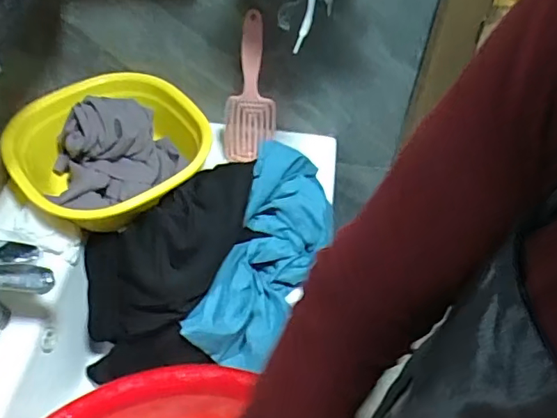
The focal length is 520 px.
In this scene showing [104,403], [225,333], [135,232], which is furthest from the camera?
[135,232]

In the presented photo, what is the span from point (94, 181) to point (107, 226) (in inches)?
2.54

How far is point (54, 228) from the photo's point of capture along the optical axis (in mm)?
703

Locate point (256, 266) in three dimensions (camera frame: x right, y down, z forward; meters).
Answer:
(-0.029, 0.075, 0.684)

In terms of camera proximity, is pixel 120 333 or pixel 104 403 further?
pixel 120 333

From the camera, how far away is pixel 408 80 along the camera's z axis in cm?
79.8

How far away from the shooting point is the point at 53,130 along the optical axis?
0.778 m

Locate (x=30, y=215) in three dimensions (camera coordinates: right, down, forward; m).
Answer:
(-0.327, 0.009, 0.693)

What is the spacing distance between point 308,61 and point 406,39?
0.142 metres

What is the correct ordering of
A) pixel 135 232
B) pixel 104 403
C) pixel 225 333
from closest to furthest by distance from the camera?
1. pixel 104 403
2. pixel 225 333
3. pixel 135 232

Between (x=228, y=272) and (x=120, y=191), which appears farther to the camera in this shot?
(x=120, y=191)

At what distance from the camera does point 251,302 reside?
670mm

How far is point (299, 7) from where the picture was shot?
64.3cm

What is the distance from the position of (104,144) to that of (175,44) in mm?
177

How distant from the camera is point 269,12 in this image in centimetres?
67.0

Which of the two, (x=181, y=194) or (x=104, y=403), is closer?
(x=104, y=403)

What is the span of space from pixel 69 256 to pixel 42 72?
0.290 m

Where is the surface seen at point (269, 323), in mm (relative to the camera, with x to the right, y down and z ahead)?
(-11, 146, 665)

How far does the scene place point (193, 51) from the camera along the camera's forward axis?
2.535ft

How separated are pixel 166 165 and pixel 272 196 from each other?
0.194 metres

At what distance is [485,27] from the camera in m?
0.711

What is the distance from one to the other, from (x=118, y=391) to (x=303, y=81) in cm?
50.2

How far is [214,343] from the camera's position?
64.7 centimetres
